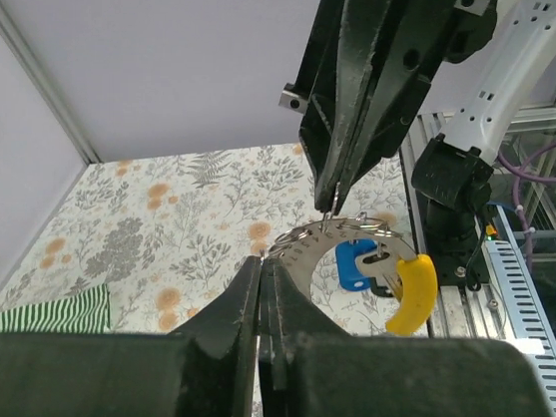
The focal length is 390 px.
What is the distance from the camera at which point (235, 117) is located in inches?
33.44

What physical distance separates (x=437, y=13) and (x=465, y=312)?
16.06 inches

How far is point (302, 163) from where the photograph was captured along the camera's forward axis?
0.763 m

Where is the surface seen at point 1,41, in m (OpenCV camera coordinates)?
(-0.542, -0.328, 0.747)

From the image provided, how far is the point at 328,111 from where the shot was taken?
8.36 inches

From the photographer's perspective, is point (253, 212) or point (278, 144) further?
point (278, 144)

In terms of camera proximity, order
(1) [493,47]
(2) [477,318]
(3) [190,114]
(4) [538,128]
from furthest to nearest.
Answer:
1. (3) [190,114]
2. (4) [538,128]
3. (1) [493,47]
4. (2) [477,318]

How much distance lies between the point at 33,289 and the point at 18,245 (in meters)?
0.146

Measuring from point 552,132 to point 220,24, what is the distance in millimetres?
642

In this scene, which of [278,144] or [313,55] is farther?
[278,144]

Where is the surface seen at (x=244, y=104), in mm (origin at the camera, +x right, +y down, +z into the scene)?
(-72, -221, 826)

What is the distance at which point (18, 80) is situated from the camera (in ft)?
2.562

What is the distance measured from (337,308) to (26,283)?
1.802ft

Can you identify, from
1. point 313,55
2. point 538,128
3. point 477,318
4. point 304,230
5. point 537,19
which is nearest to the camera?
point 304,230

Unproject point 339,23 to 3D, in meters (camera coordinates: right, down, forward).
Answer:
(0.031, -0.093, 0.197)

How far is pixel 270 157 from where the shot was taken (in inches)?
31.44

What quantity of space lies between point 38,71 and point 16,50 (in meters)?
0.052

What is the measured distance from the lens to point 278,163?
77.9 cm

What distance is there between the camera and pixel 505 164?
57.9cm

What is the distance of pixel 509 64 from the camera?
1.431 ft

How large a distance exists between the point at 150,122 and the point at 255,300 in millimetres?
864

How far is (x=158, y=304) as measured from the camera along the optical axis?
58.2 centimetres

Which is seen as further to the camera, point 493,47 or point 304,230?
point 493,47
